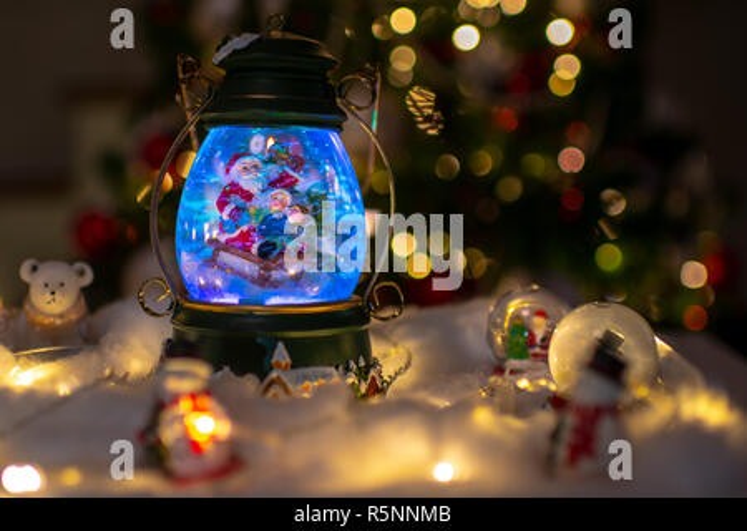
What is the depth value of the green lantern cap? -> roughly 721 mm
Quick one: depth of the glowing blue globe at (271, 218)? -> roughly 719 mm
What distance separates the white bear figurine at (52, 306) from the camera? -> roughly 812 mm
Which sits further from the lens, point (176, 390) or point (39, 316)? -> point (39, 316)
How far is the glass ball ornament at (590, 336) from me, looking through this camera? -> roughly 683 mm
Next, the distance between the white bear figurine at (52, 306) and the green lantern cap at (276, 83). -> roughly 235 mm
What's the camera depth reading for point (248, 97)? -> roughly 721 mm
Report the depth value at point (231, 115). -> roughly 725 mm
